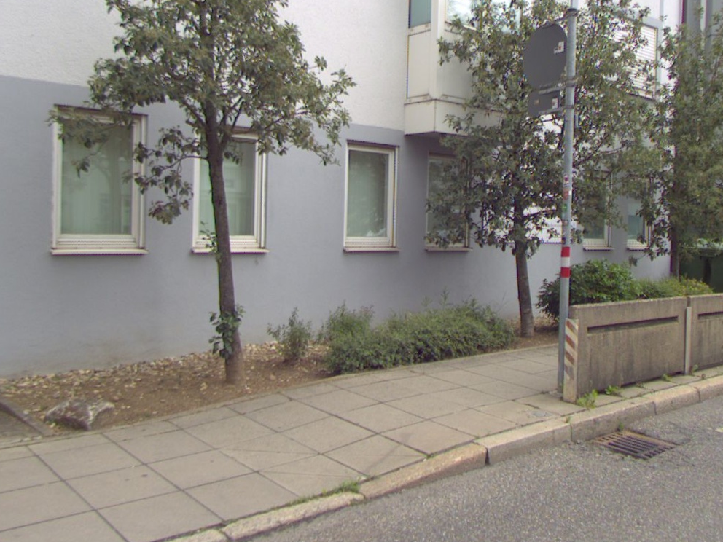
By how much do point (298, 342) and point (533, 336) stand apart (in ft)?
11.9

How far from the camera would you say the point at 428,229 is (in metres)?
10.8

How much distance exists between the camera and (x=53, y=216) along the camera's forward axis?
22.8ft

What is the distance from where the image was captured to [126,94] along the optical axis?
561cm

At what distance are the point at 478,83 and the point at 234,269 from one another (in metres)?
3.67

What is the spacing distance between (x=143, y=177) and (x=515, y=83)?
4.48 meters

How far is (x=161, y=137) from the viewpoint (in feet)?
21.8

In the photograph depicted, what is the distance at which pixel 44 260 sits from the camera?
271 inches

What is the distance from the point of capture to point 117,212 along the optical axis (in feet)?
25.2

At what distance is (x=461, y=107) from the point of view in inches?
380

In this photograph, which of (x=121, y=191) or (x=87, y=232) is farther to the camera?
(x=121, y=191)

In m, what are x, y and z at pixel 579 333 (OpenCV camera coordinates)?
(1.86, 0.50, 6.21)

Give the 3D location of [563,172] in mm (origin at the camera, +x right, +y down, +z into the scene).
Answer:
(2819, -1331, 10096)

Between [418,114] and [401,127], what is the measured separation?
298 millimetres

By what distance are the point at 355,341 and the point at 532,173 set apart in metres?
3.05

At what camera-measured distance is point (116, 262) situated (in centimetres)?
733

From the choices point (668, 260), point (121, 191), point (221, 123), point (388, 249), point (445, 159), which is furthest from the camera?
point (668, 260)

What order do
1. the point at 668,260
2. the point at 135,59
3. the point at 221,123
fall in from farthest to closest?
the point at 668,260
the point at 221,123
the point at 135,59

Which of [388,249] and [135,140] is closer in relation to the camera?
[135,140]

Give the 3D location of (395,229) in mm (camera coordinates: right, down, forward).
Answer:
(468, -545, 9889)

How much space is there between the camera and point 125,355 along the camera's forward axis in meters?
7.44

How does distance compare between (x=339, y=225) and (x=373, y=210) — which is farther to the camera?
(x=373, y=210)

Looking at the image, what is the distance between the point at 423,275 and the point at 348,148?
2.10 m
